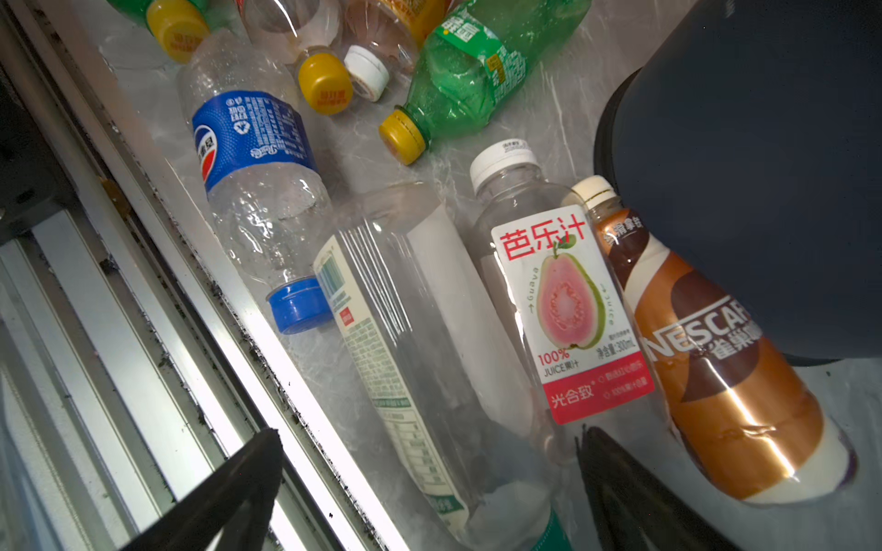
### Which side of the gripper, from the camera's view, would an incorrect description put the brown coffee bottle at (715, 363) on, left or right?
left

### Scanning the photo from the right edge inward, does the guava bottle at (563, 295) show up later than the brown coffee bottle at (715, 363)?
yes

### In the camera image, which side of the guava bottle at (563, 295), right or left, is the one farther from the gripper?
right

